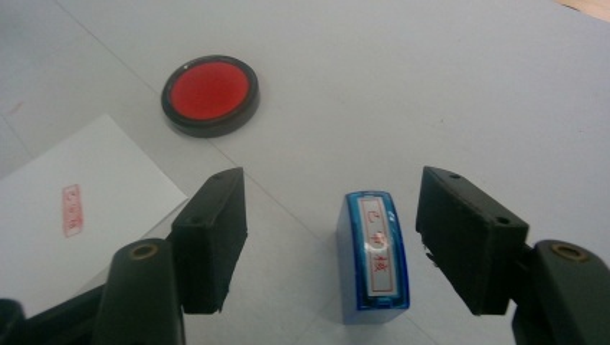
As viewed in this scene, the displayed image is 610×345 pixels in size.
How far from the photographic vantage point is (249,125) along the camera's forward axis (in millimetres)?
218

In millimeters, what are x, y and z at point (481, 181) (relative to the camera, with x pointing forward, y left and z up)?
(190, -108, -5)

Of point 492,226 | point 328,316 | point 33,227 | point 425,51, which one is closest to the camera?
point 492,226

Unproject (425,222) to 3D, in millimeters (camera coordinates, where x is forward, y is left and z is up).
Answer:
(105, -41, -17)

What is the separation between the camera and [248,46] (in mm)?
259

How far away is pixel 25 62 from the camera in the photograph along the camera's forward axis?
0.853 ft

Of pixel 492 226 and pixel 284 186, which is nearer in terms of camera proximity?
pixel 492 226

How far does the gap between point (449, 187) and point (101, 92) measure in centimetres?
25.9

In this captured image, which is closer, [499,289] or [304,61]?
[499,289]

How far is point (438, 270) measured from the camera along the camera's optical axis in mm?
165

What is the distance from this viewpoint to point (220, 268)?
0.075 metres

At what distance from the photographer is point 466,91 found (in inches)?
8.88

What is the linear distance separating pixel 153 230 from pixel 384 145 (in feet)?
0.500

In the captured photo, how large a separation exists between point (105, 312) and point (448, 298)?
15.7 cm

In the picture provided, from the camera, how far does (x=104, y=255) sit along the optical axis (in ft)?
0.581

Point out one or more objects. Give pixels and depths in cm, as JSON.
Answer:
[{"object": "small blue rectangular plastic stamp", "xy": [374, 260], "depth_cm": 11.3}]

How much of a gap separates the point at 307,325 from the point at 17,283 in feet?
0.528

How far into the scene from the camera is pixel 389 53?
24.7cm
